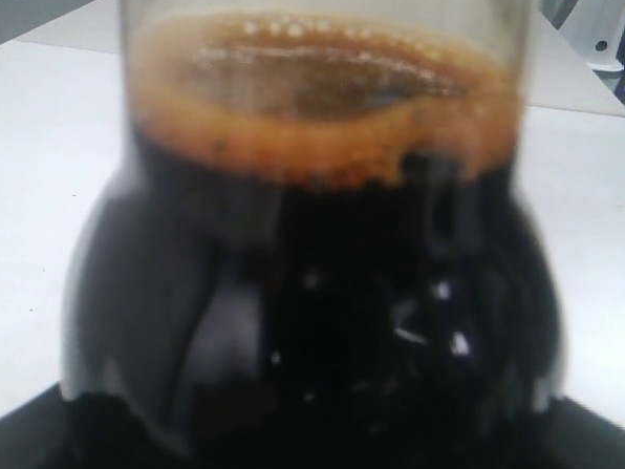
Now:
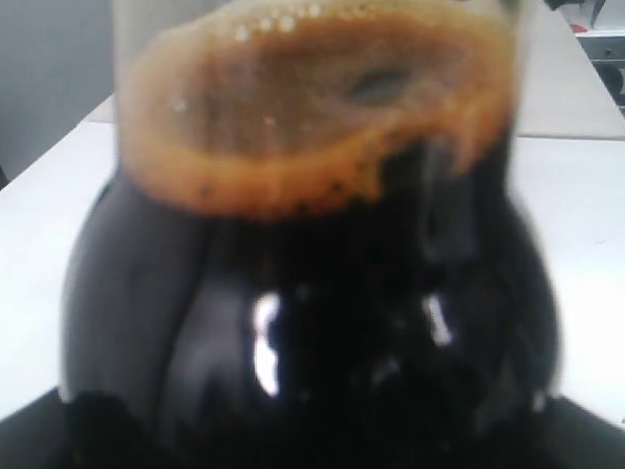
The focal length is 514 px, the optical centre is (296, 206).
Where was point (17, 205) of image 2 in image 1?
out of view
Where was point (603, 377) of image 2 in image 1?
out of view
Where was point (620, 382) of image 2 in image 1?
out of view
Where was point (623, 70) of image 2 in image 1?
hidden
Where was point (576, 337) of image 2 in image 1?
[593, 291]
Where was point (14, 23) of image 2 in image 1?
out of view
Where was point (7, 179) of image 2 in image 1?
out of view
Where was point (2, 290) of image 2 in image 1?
out of view
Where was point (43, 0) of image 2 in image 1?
out of view
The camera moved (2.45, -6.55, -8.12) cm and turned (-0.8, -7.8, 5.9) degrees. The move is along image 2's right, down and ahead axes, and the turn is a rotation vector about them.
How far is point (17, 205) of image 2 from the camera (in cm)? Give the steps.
Same point in image 1: out of view, so can't triangulate
Estimated depth ~ 55.8 cm
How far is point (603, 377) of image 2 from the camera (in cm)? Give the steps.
Same point in image 1: out of view, so can't triangulate
Estimated depth ~ 33.4 cm
